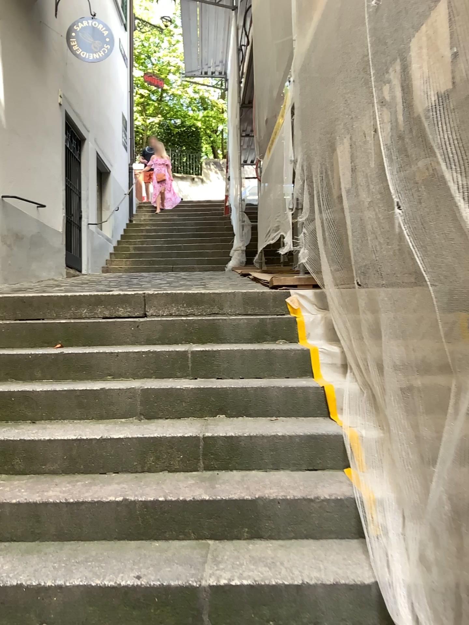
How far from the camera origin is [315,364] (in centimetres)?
281

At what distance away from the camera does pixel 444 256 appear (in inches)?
60.4

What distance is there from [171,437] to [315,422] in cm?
65

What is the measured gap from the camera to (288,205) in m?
4.11

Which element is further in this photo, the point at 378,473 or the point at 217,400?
the point at 217,400

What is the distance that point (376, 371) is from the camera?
7.23ft

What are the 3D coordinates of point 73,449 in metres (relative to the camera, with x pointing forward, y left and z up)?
(2.28, 0.71, -0.61)

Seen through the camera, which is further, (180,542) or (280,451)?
(280,451)

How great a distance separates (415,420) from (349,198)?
1.13 metres

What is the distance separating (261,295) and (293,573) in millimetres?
2091

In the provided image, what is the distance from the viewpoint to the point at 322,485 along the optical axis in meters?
2.02

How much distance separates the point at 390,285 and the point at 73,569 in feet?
4.92

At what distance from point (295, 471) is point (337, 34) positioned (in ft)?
6.98

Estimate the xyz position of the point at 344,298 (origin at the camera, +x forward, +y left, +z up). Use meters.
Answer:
(2.71, -0.57, 0.07)

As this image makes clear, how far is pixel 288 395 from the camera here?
260 cm

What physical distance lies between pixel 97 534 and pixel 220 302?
177cm

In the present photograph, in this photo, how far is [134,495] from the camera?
1981mm

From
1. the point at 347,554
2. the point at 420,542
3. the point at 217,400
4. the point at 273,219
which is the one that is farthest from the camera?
the point at 273,219

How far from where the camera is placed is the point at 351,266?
2.50 m

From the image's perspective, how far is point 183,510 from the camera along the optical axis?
1953mm

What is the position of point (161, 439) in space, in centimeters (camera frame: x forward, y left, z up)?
(229, 33, -56)

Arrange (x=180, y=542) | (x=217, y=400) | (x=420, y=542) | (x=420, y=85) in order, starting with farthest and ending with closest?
(x=217, y=400), (x=180, y=542), (x=420, y=85), (x=420, y=542)

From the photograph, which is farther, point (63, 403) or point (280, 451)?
point (63, 403)
